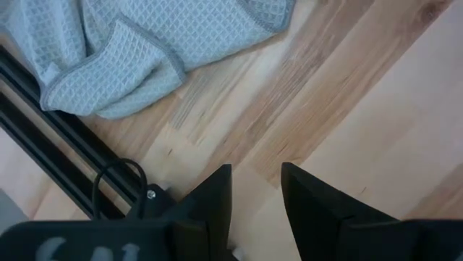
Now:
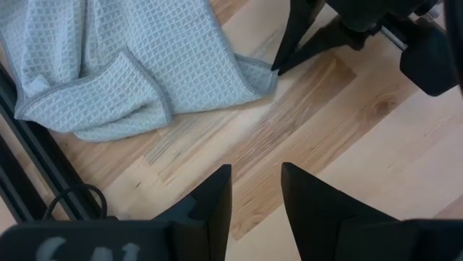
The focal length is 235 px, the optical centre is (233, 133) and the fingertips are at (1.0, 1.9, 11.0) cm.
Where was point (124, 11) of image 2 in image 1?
out of view
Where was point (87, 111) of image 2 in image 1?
[101, 88]
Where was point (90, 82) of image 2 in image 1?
[96, 59]
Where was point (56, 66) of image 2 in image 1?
[63, 49]
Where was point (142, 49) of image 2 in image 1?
[136, 10]
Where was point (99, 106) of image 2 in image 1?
[112, 81]
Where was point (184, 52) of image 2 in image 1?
[179, 1]
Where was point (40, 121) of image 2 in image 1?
[63, 108]
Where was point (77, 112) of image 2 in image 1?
[93, 92]
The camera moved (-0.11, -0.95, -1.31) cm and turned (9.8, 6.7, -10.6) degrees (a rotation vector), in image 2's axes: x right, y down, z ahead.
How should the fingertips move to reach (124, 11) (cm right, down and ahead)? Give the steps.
Match in image 1: out of view, so can't triangulate
Depth ~ 25.9 cm
Right of the camera ~ -12.2 cm
Down from the camera ~ -13.6 cm
Offset = (right, down, depth) - fingertips = (-12.2, -13.6, 25.9) - (1.0, 1.9, 11.0) = (-13.2, -15.5, 14.9) cm
If I closed now, would that point be between the fingertips? no
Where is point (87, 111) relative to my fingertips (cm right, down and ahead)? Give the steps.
Match in image 1: (101, 88)
Lens distortion: small, but the point shifts too little to triangulate reliably
Depth ~ 23.3 cm
Right of the camera ~ -14.7 cm
Down from the camera ~ -2.2 cm
Offset = (right, down, depth) - fingertips = (-14.7, -2.2, 23.3) - (1.0, 1.9, 11.0) = (-15.7, -4.1, 12.3) cm
If I closed now, would that point be between the fingertips? no
